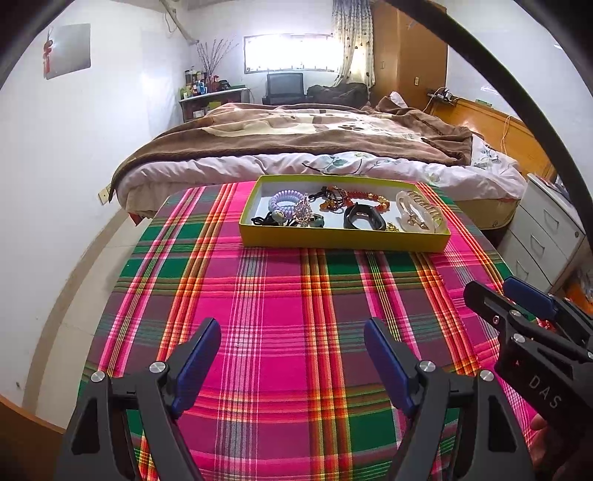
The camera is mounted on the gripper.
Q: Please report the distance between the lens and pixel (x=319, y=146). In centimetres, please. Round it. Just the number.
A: 73
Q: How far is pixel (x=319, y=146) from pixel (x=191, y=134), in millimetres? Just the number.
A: 513
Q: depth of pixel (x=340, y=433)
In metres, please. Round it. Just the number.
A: 0.13
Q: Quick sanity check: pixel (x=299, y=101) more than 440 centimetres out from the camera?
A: no
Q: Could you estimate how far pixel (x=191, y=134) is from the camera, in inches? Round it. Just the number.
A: 30
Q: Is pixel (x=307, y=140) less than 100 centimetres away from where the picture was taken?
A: yes
